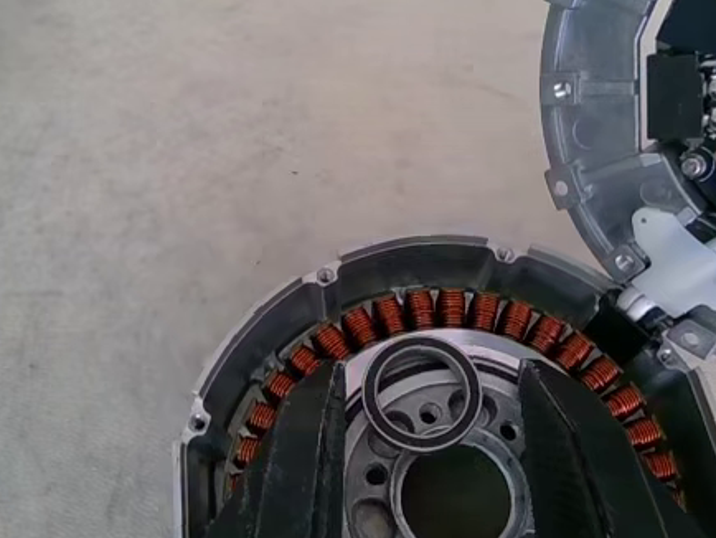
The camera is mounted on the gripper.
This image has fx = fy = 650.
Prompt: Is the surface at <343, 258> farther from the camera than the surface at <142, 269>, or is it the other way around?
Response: surface at <142, 269>

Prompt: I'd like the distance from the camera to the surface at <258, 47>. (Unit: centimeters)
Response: 17.7

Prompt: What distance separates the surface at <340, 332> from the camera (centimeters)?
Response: 11.3

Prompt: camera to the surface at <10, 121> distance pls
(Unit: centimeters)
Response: 16.0

